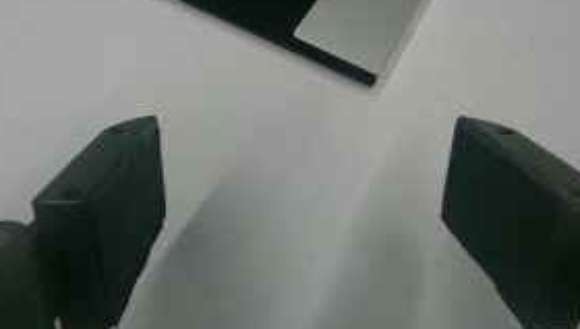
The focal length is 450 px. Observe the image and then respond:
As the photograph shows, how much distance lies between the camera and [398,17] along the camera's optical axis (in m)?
0.154

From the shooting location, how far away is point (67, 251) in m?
0.069

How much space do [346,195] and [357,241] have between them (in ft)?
0.042

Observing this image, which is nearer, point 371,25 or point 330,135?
point 330,135

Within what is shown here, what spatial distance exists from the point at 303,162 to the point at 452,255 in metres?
0.045

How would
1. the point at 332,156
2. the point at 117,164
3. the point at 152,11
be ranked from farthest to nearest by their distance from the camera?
the point at 152,11 → the point at 332,156 → the point at 117,164

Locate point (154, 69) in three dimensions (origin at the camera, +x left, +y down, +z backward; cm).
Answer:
(4.1, -2.9, -13.5)

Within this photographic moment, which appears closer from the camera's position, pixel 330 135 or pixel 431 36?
pixel 330 135

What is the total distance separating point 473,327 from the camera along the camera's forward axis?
10.7cm

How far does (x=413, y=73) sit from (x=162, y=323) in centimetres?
10.3

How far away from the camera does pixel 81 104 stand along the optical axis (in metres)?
0.127

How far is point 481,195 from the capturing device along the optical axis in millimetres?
91

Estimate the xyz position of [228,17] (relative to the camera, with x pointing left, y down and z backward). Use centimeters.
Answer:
(2.0, -4.8, -14.6)

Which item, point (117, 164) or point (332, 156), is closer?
point (117, 164)

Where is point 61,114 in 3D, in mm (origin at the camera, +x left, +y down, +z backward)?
(65, -14, -125)

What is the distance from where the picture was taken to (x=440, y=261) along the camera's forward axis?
0.373ft

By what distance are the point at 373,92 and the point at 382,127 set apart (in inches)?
0.51

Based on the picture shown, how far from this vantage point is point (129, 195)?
0.261 ft

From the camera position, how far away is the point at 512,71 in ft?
0.481

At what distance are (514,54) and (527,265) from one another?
0.096m

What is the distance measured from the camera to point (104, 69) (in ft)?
0.437

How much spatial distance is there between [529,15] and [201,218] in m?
0.134

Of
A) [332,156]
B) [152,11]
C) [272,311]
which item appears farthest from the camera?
[152,11]
